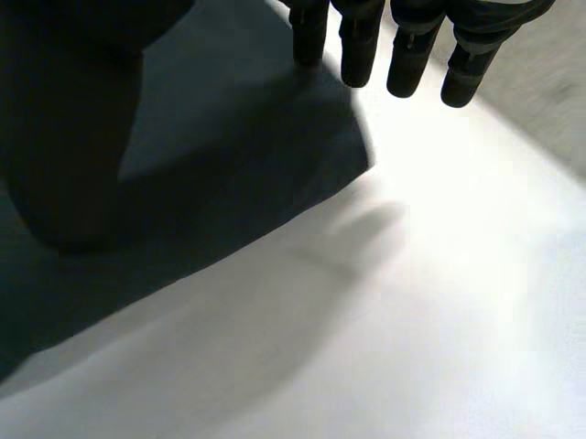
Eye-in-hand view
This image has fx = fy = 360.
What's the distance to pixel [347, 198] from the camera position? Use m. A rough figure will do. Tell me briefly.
In camera coordinates, pixel [347, 198] has a depth of 0.23 meters.
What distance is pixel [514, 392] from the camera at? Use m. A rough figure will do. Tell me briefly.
The photo places pixel [514, 392] at a depth of 0.18 meters.
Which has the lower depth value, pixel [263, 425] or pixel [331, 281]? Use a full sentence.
Pixel [263, 425] and pixel [331, 281] differ in depth, and the closer of them is pixel [263, 425].
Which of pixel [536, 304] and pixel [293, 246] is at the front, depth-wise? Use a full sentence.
From the camera's viewpoint, the closer of pixel [536, 304] and pixel [293, 246] is pixel [293, 246].
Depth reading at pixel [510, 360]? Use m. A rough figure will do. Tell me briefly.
Along the camera's viewing axis, pixel [510, 360] is 0.19 meters out.
